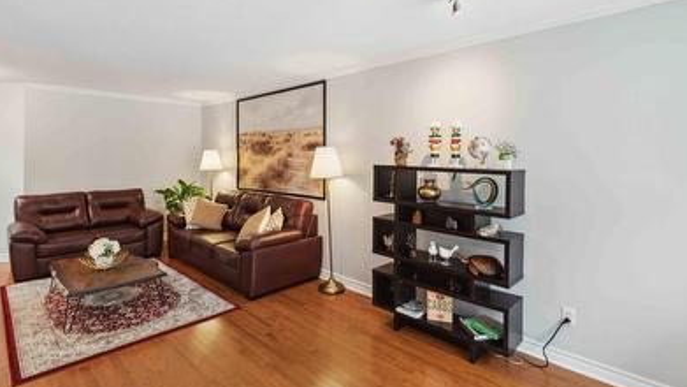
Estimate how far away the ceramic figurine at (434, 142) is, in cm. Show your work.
Edges: (435, 124), (434, 166)
Actual size ≈ 33.6 cm
Apparent size = √((435 - 434)² + (166 - 124)²) = 42 px
Focal length ≈ 350 px
Distance = focal length · actual size / apparent size = 350 · 33.6 / 42 = 280.0 cm
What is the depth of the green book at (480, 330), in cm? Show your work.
Edges: (459, 321), (501, 331)
Actual size ≈ 30.4 cm
Apparent size = √((501 - 459)² + (331 - 321)²) = 43 px
Distance = focal length · actual size / apparent size = 350 · 30.4 / 43 = 247.4 cm
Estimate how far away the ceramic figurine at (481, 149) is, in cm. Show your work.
Edges: (480, 136), (480, 166)
Actual size ≈ 21.9 cm
Apparent size = 166 - 136 = 30 px
Distance = focal length · actual size / apparent size = 350 · 21.9 / 30 = 255.5 cm
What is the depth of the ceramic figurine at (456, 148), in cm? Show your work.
Edges: (456, 124), (456, 166)
Actual size ≈ 32.7 cm
Apparent size = 166 - 124 = 42 px
Distance = focal length · actual size / apparent size = 350 · 32.7 / 42 = 272.5 cm
